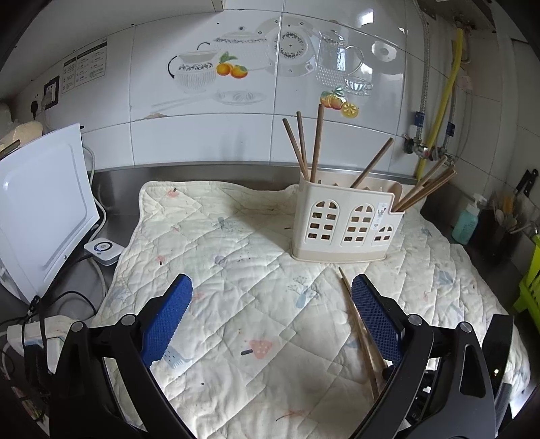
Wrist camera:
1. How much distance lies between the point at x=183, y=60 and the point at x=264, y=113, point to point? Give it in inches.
~9 inches
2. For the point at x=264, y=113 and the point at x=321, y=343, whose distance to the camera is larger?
the point at x=264, y=113
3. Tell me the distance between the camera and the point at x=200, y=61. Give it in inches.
~13 inches
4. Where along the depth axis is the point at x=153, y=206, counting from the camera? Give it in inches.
~17 inches
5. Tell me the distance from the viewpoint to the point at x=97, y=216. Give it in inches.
~15 inches
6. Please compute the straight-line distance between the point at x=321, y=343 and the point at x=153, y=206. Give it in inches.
~17 inches
